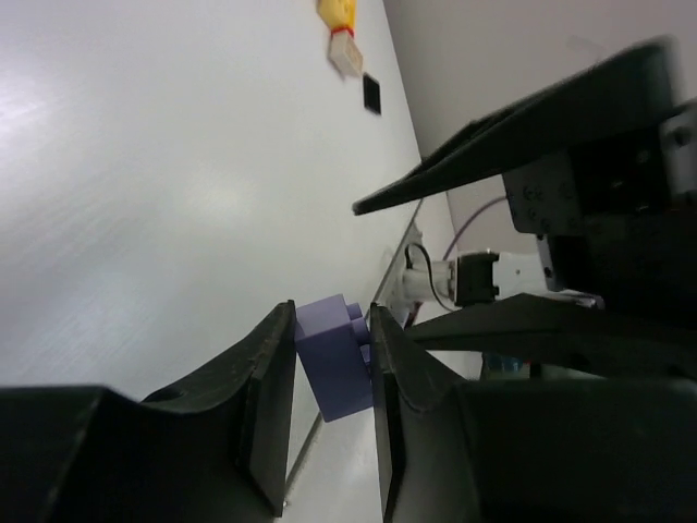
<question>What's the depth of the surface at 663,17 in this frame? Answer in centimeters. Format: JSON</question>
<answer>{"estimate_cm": 61.5}</answer>
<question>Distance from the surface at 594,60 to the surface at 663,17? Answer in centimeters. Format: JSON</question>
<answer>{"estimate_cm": 9.5}</answer>
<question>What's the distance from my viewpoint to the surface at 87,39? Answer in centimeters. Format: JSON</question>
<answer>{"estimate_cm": 25.4}</answer>
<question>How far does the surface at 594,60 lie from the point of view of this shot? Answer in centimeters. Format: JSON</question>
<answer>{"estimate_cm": 67.3}</answer>
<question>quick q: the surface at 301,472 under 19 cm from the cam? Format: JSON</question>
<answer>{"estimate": false}</answer>
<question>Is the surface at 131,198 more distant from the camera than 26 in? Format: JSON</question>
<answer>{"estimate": false}</answer>
